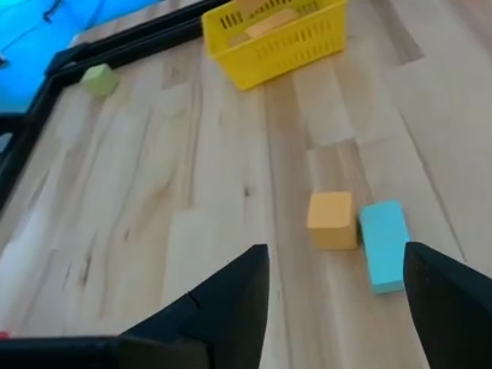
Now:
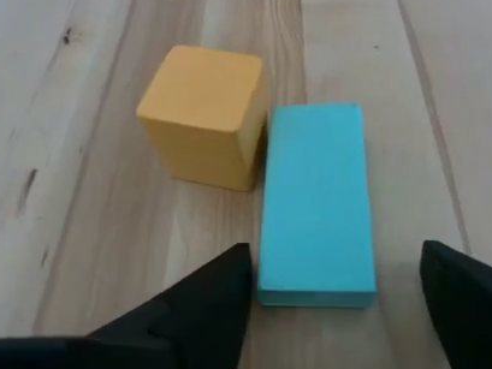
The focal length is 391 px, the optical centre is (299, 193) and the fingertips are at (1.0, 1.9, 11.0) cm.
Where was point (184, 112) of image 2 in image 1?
[326, 223]
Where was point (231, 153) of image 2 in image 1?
[347, 234]
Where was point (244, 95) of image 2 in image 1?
[348, 210]
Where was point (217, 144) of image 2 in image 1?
[341, 232]
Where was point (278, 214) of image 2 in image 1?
[373, 255]
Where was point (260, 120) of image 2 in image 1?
[355, 217]
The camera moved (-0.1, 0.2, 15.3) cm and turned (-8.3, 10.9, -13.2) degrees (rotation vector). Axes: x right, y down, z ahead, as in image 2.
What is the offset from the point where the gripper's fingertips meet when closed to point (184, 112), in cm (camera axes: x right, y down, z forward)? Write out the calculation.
Match in image 1: (326, 223)
Lens distortion: small
With the camera's turn undone = (326, 223) rotated by (8.3, -10.9, 13.2) degrees = (251, 163)
Shift in x = 251 - 184 = 67 px
Pixels from centre = 251 - 299 = -48 px
Depth = (focal length * move right - pixels from centre * move ahead) / shift = (391 * (-0.1) - (-48) * 15.3) / 67 = (-39.1 - (-734.4)) / 67 = 695.3 / 67 = 10.4 cm
Right of the camera = (x - centre x) * depth / focal length = (184 - 299) * 10.4 / 391 = -3.1 cm
Down from the camera = (y - centre y) * depth / focal length = (112 - 193) * 10.4 / 391 = -2.2 cm
Offset = (right, down, depth) - fingertips = (-3.1, -2.2, 10.4) - (1.0, 1.9, 11.0) = (-4.1, -4.1, -0.6) cm
If I closed now, would that point be between the fingertips? no
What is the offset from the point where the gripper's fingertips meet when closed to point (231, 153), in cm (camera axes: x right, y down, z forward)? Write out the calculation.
Match in image 1: (347, 234)
Lens distortion: small
With the camera's turn undone = (347, 234) rotated by (8.3, -10.9, 13.2) degrees = (269, 179)
Shift in x = 269 - 231 = 38 px
Pixels from centre = 269 - 299 = -30 px
Depth = (focal length * move right - pixels from centre * move ahead) / shift = (391 * (-0.1) - (-30) * 15.3) / 38 = (-39.1 - (-459)) / 38 = 419.9 / 38 = 11.0 cm
Right of the camera = (x - centre x) * depth / focal length = (231 - 299) * 11.0 / 391 = -1.9 cm
Down from the camera = (y - centre y) * depth / focal length = (153 - 193) * 11.0 / 391 = -1.1 cm
Offset = (right, down, depth) - fingertips = (-1.9, -1.1, 11.0) - (1.0, 1.9, 11.0) = (-2.9, -3.0, 0.0) cm
If I closed now, would that point be between the fingertips? no
